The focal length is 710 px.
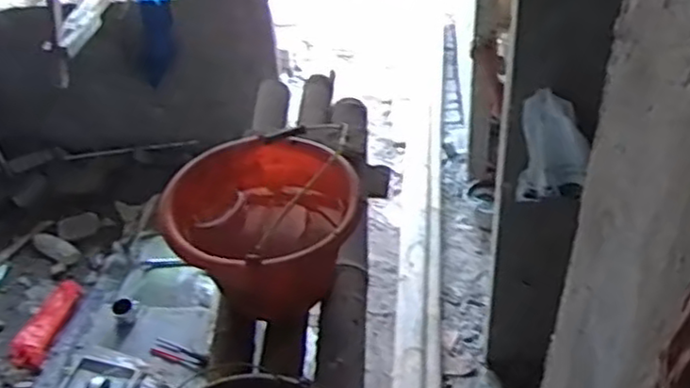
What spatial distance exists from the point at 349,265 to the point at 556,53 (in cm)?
113.6

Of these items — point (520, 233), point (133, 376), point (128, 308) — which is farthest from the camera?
point (520, 233)

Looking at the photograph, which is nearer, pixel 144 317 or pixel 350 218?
pixel 350 218

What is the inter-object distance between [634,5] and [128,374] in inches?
67.90

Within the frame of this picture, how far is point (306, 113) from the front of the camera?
1.561 metres

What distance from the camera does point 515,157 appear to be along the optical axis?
2278 mm

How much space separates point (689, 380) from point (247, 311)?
80.9 centimetres

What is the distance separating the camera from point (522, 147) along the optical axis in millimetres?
2225

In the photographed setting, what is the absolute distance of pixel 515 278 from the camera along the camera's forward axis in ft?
8.796

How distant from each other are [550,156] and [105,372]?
1.465 metres

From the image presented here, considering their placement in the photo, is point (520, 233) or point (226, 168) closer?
point (226, 168)

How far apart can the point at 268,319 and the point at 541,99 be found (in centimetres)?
127.2

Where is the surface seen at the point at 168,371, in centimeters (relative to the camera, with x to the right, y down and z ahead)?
(-52.0, 52.2, 209.0)

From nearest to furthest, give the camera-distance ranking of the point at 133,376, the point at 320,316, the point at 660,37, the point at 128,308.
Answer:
the point at 660,37 → the point at 320,316 → the point at 133,376 → the point at 128,308

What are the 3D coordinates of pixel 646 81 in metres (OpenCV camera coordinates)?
(0.329, -0.123, 0.777)

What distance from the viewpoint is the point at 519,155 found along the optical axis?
225.8 centimetres

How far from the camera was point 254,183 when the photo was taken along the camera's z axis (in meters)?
1.206

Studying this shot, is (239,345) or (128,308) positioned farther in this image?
(128,308)

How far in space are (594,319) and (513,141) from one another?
127.2 centimetres

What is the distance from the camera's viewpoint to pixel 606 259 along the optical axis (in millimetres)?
958

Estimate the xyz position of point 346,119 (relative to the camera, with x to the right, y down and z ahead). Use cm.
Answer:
(0.3, -16.4, 155.7)

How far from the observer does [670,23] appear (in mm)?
710

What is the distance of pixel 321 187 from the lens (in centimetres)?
106.5
